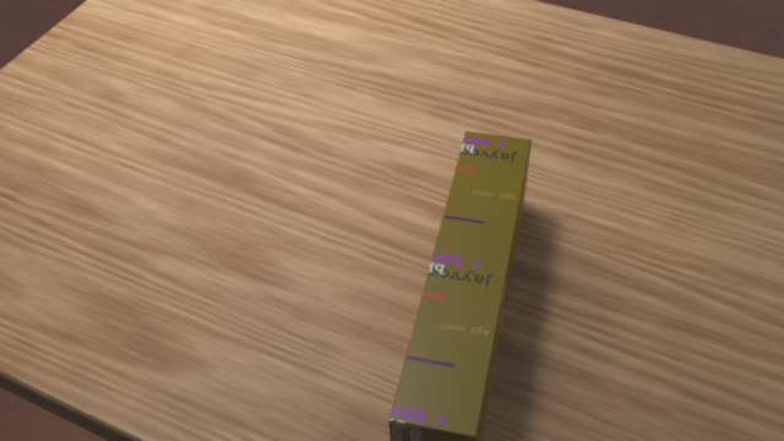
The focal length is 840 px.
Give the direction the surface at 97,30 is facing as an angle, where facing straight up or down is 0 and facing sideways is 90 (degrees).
Roughly 0 degrees.
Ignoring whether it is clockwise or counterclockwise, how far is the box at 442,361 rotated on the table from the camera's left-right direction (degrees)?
Roughly 77 degrees.
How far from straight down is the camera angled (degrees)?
Roughly 42 degrees.
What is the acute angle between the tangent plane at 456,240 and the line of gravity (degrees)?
Roughly 90 degrees.
